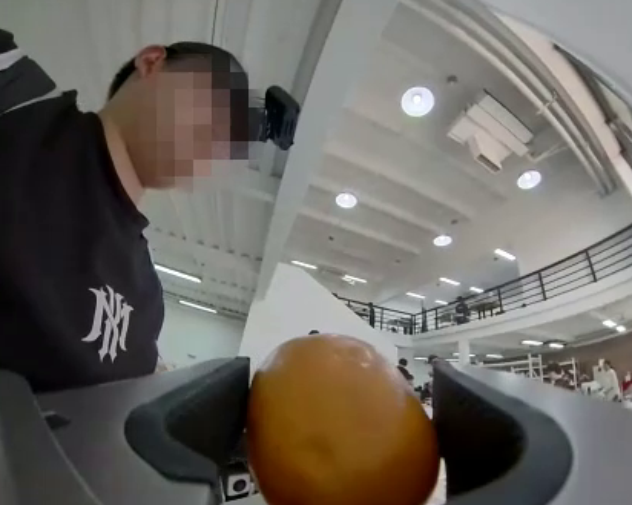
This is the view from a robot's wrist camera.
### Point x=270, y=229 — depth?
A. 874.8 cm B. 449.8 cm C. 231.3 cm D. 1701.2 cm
C. 231.3 cm

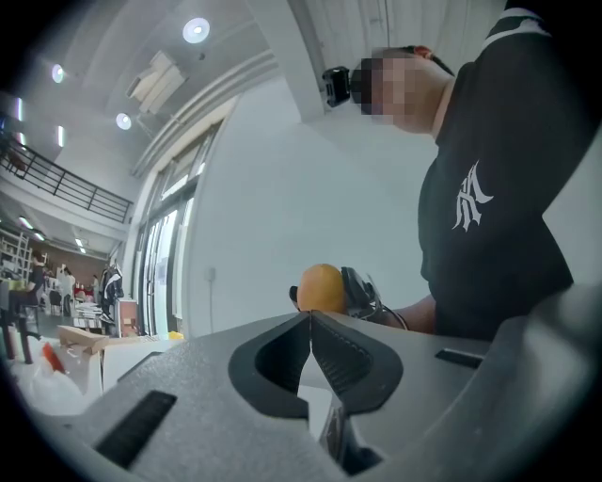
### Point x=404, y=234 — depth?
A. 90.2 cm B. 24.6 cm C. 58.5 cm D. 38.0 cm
C. 58.5 cm

